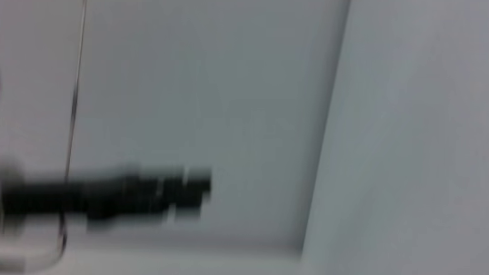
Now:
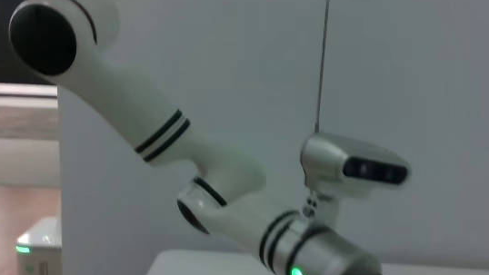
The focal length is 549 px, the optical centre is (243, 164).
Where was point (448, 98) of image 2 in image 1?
[213, 75]
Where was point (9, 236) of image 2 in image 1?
out of view
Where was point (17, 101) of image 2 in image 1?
out of view
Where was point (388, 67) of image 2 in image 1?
[155, 36]
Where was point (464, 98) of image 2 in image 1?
[227, 76]
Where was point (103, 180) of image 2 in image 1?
out of view
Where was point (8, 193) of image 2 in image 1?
out of view
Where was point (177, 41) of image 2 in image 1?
out of view
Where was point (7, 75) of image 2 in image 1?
out of view
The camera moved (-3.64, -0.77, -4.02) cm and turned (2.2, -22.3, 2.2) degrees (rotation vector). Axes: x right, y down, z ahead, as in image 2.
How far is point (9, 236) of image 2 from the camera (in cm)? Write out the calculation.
Same point in image 1: out of view, so can't triangulate
Depth by eye ≈ 278.3 cm
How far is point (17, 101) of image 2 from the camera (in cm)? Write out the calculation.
Same point in image 1: out of view, so can't triangulate
Depth by eye ≈ 574.1 cm
